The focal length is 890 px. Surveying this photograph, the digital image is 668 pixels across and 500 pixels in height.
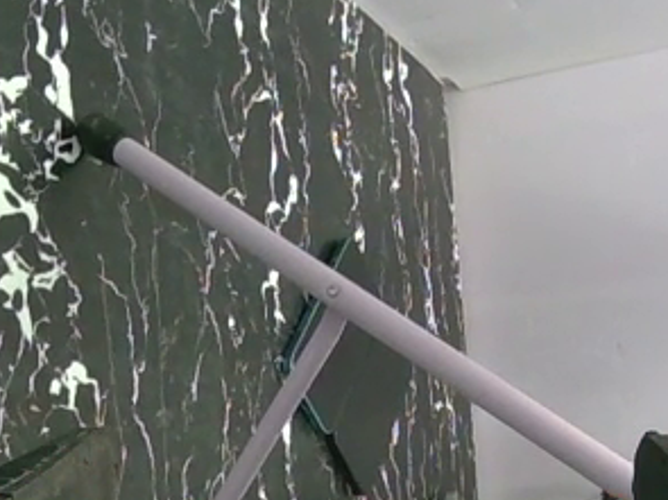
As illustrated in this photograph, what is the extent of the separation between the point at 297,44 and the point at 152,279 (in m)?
0.260

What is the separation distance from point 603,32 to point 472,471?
0.448 metres

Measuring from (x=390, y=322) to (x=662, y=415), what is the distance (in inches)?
23.27

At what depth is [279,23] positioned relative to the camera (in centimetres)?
63.3

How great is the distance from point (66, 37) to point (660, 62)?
0.660 metres

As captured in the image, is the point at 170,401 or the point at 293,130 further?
the point at 293,130

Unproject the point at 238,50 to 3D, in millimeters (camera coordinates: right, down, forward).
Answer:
(-59, -124, 578)

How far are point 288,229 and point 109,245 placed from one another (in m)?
0.183

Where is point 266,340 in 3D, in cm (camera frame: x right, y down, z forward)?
(-4.2, 5.7, 55.6)

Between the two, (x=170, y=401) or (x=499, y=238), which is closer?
(x=170, y=401)

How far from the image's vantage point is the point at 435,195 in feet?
2.929

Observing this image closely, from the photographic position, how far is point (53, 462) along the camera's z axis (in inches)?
4.86

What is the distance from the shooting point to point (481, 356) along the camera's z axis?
0.928 meters

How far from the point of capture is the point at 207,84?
21.16 inches

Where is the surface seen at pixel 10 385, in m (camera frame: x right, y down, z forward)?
(-0.133, 0.056, 0.367)

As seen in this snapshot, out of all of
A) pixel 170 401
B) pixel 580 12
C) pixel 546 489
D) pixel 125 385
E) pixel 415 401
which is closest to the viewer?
pixel 125 385

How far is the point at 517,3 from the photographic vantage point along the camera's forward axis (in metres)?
0.796

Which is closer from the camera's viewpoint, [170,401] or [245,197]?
[170,401]

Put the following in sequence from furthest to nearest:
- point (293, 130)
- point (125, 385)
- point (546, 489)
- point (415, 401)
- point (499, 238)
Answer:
point (499, 238) → point (546, 489) → point (415, 401) → point (293, 130) → point (125, 385)

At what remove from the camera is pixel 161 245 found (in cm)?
47.6

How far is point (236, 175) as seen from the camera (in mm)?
552

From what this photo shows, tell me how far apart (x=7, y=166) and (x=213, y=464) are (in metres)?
0.196

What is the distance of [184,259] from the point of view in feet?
1.610
